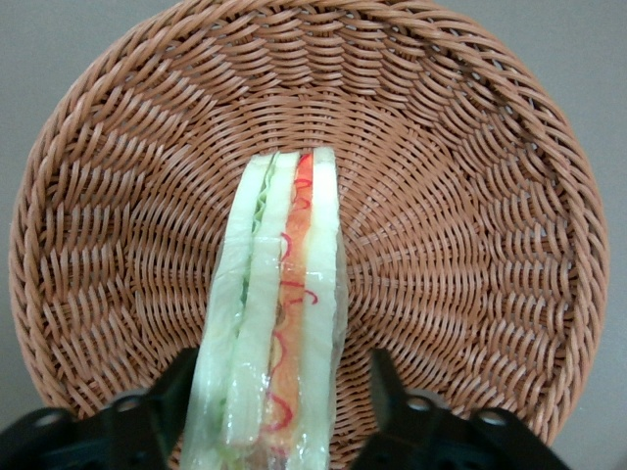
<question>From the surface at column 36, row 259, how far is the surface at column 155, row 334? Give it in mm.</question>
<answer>Close to 76mm.</answer>
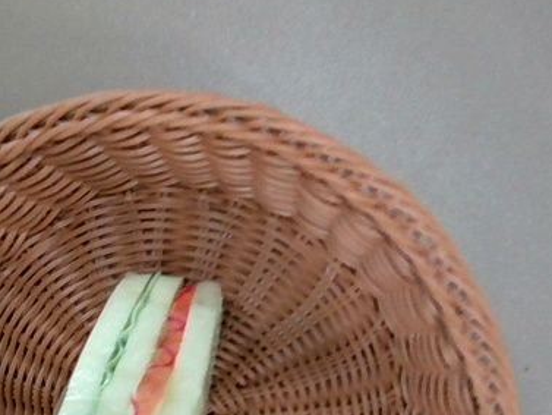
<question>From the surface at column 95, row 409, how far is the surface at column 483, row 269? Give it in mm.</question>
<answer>Close to 184mm.</answer>
